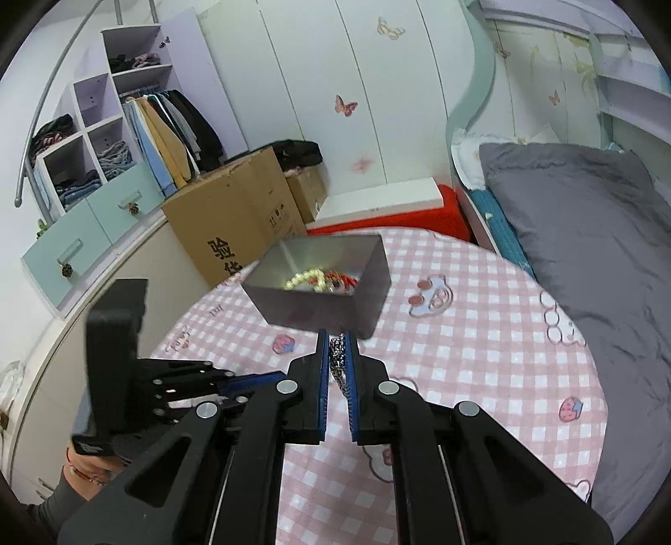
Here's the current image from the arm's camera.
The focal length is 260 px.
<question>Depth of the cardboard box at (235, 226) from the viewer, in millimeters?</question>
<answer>881 mm</answer>
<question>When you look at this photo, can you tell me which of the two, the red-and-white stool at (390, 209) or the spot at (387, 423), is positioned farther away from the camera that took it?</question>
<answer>the red-and-white stool at (390, 209)</answer>
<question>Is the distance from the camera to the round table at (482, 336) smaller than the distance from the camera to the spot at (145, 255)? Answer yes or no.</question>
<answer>yes</answer>
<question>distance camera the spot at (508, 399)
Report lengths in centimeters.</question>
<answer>15.5 cm</answer>
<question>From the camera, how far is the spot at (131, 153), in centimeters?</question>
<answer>85.4 cm</answer>
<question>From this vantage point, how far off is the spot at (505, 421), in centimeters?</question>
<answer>14.3 cm</answer>
